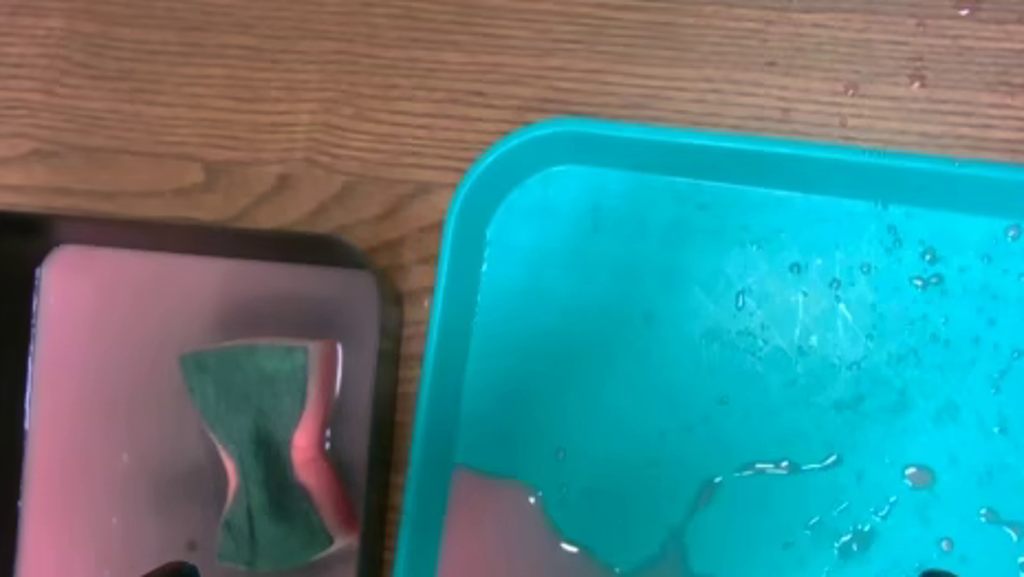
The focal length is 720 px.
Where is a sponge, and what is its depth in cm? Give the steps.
Pixel: (260, 384)
Edges: (259, 342), (279, 568)
Apparent size = sqrt((279 - 259)^2 + (568 - 342)^2) = 227 px
Real size ≈ 8.9 cm
Depth = focal length * real size / apparent size = 720 * 8.9 / 227 = 28.2 cm
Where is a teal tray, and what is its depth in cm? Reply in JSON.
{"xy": [941, 333], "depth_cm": 26.7}
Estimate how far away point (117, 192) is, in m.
0.32
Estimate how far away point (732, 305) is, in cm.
27.8
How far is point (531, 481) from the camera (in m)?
0.29
